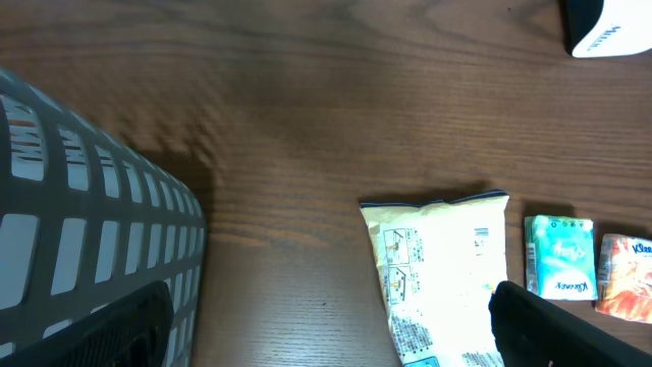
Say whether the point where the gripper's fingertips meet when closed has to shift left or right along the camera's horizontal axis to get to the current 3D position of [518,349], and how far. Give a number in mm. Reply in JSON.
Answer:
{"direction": "right", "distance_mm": 46}

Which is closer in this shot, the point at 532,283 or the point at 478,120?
the point at 532,283

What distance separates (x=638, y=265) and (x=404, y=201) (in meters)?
0.211

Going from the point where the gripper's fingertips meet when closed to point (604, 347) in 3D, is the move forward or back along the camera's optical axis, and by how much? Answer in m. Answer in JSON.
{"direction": "back", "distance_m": 0.036}

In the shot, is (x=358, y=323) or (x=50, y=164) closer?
(x=50, y=164)

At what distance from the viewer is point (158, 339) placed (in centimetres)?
9.1

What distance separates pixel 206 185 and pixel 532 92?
352 millimetres

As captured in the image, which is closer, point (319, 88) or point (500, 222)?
point (500, 222)

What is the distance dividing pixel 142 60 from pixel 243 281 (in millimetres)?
256

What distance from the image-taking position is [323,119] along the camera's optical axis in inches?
13.42

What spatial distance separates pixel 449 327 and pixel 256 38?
34.1 cm

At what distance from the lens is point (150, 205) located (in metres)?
0.191

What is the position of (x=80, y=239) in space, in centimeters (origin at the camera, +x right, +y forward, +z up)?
(-9.8, 13.0, -2.2)

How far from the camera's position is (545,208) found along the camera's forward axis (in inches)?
12.97

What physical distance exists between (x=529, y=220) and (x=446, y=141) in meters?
0.109

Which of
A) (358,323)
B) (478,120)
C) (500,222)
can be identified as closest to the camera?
(500,222)

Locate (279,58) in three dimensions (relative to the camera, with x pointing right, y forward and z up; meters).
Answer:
(-0.052, 0.350, 0.133)

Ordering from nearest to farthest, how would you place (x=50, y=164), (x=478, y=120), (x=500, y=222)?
(x=50, y=164)
(x=500, y=222)
(x=478, y=120)

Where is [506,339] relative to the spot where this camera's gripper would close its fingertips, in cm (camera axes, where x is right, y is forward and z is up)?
(4.6, -1.3, -0.5)

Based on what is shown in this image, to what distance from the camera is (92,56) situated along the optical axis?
35.0 centimetres

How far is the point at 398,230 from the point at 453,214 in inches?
1.97

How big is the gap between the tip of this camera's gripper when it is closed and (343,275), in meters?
0.230

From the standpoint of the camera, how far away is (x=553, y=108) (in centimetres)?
34.4

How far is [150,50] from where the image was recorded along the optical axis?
0.351 metres

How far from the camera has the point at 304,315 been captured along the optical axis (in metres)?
0.313

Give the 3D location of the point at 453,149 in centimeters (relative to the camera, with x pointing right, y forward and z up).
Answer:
(12.8, 33.7, 3.6)

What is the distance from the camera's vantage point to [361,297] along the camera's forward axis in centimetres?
31.6
